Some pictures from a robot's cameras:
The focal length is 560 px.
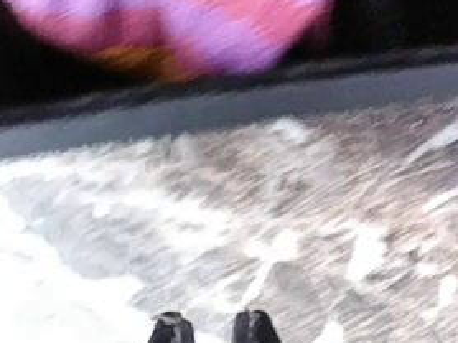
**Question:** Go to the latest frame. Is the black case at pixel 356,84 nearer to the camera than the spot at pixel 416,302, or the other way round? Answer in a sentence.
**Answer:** Looking at the spot at pixel 416,302 and the black case at pixel 356,84, what sits nearer the lens is the black case at pixel 356,84.

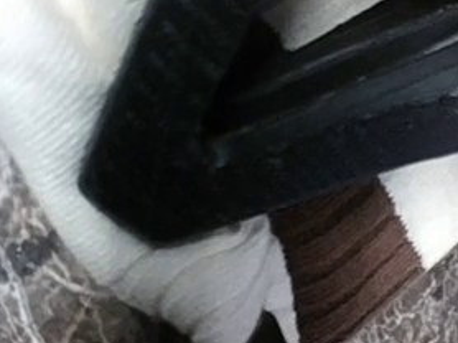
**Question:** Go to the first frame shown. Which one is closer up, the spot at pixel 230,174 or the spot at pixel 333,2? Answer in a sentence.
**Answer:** Of the spot at pixel 230,174 and the spot at pixel 333,2, the one in front from the camera's view is the spot at pixel 333,2.

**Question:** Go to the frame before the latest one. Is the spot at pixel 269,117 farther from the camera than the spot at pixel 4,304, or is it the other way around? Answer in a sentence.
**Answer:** Comparing how far the spot at pixel 269,117 and the spot at pixel 4,304 are from the camera, the farther is the spot at pixel 4,304.

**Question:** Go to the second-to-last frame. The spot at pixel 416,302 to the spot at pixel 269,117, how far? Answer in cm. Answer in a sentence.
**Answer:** The 3D distance between the spot at pixel 416,302 and the spot at pixel 269,117 comes to 11.1 cm.

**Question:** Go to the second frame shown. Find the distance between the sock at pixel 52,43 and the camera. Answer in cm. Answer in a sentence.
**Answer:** The range from the camera to the sock at pixel 52,43 is 6.2 cm.

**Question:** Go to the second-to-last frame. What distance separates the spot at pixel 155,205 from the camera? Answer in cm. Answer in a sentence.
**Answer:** The spot at pixel 155,205 appears at a camera distance of 16.2 cm.

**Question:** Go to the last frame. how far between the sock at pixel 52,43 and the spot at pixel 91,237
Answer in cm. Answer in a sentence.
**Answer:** The actual distance between the sock at pixel 52,43 and the spot at pixel 91,237 is close to 2.7 cm.

